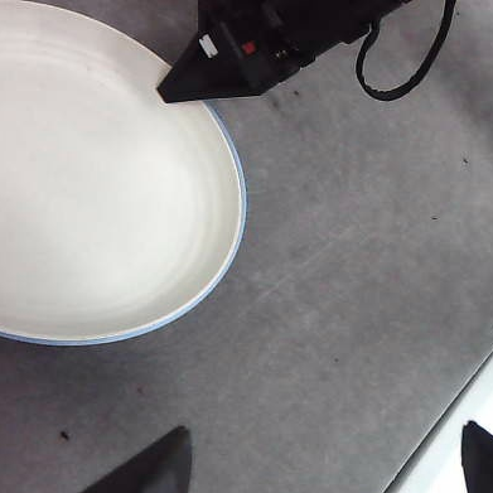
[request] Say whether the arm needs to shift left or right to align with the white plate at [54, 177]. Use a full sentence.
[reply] In the photo, the white plate at [54, 177] is found to the left of the gripper.
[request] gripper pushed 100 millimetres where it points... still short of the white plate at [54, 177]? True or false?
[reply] true
